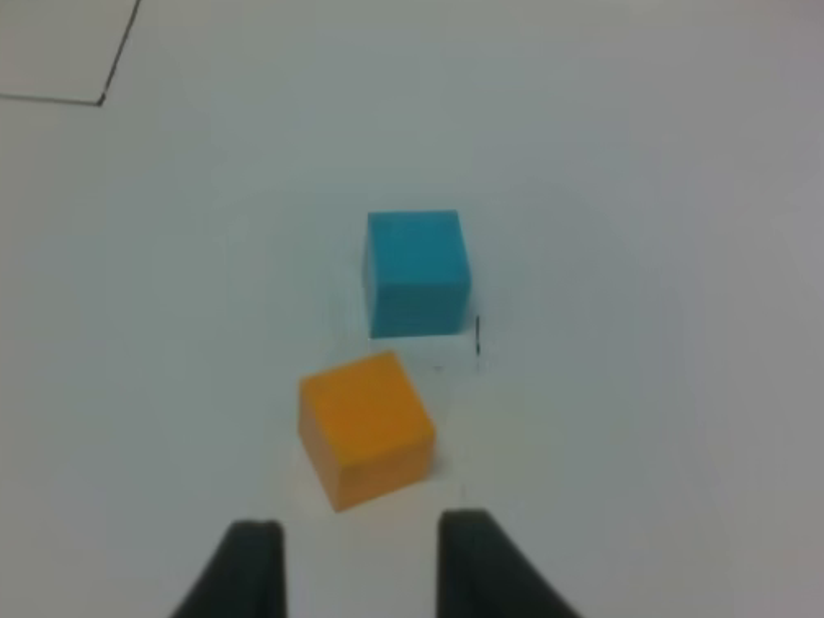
**Question:** To get my fingers lined up with the blue cube seen at (419, 272), which way and how far do I move sideways in metres?
**Answer:** 0.042m to the right

**Question:** Could you estimate how far the orange cube seen at (367, 425) is from the fingertips of the gripper in metres?
**Answer:** approx. 0.250m

**Question:** What is the projected distance from the fingertips to the blue cube seen at (419, 272) along the approach direction in metres?
**Answer:** approx. 0.291m

